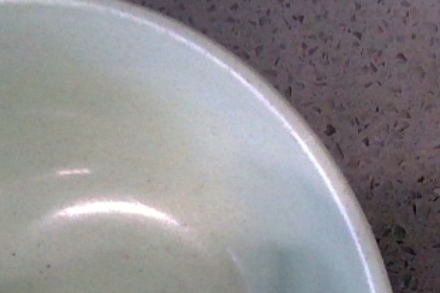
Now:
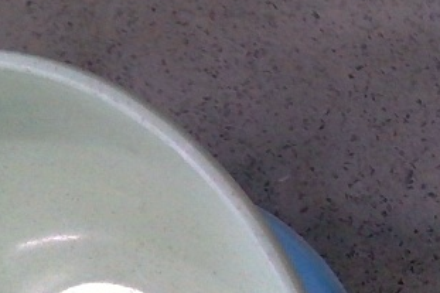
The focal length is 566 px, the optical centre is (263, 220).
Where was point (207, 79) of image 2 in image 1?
out of view
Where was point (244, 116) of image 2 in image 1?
out of view
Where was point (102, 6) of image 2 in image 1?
out of view
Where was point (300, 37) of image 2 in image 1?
out of view
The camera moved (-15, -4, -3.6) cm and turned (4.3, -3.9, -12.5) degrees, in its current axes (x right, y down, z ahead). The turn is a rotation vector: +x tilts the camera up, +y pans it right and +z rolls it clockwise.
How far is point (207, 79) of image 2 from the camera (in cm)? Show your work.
Same point in image 1: out of view, so can't triangulate
Depth by eye: about 23.6 cm
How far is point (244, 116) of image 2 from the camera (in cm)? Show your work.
Same point in image 1: out of view, so can't triangulate
Depth by eye: about 22.9 cm
